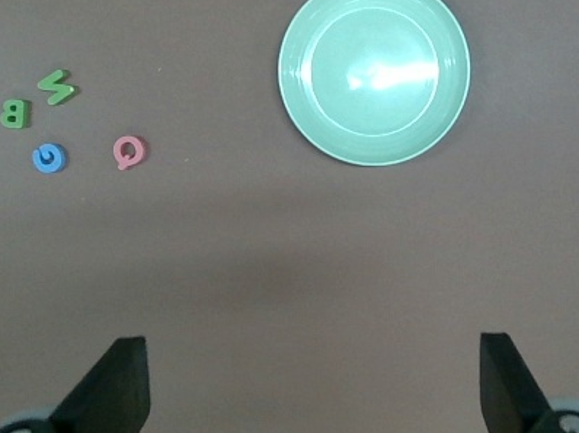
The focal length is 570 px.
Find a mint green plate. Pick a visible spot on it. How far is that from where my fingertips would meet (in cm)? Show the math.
Where the fingertips would meet: pixel (314, 343), depth ≈ 16.4 cm
Mint green plate: pixel (374, 63), depth ≈ 59.9 cm
Forward = object depth - fingertip depth = 59.9 - 16.4 = 43.5 cm
Right of the fingertips ≈ 3.6 cm
Down from the fingertips ≈ -14.0 cm
Distance = √(forward² + right² + down²) = √(43.5² + 3.6² + (-14.0)²) = 45.8 cm
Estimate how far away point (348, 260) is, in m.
0.610
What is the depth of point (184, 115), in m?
0.610
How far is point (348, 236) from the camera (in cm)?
60.9
